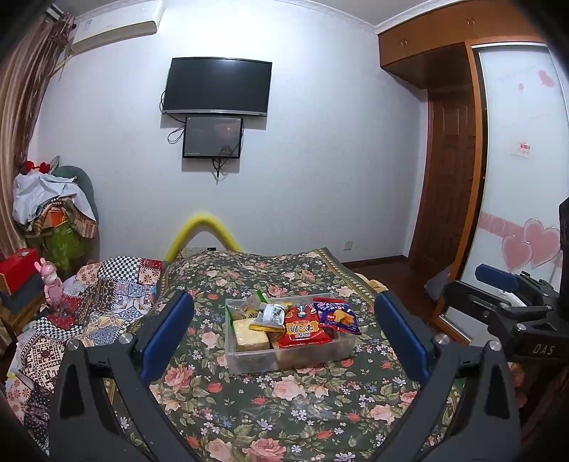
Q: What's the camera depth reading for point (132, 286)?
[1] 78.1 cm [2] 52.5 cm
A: 1
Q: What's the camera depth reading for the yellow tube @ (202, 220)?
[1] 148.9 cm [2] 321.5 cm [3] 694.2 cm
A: 1
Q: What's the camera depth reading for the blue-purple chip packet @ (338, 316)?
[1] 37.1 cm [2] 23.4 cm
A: 1
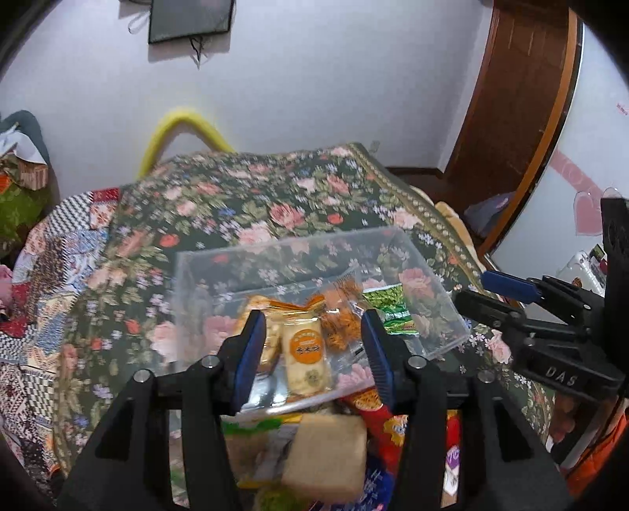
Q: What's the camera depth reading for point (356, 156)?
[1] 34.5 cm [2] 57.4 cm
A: 2
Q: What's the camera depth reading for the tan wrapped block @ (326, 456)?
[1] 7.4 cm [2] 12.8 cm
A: 2
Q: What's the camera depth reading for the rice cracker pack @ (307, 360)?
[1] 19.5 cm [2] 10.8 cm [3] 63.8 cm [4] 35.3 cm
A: 1
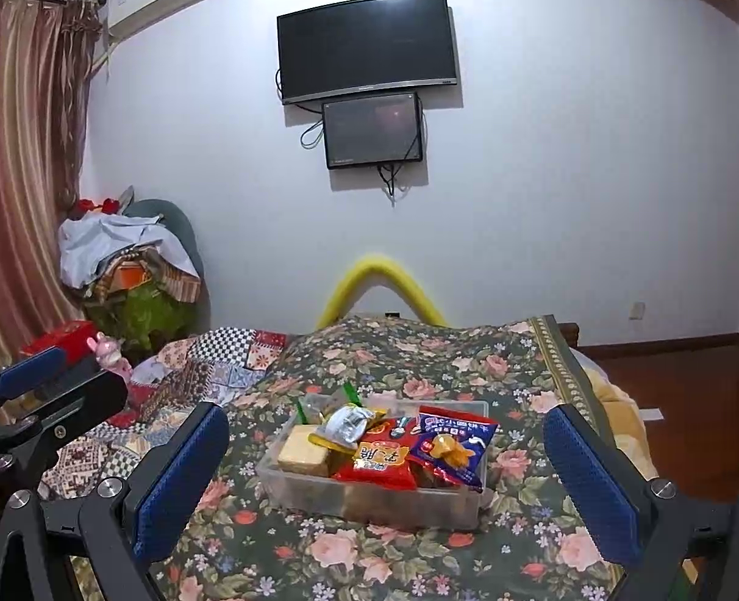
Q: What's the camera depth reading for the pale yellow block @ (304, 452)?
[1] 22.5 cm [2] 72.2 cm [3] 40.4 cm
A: 3
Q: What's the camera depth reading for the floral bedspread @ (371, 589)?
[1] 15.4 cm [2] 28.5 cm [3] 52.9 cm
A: 2
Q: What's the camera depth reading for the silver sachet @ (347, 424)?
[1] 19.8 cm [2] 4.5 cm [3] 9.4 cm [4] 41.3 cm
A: 4
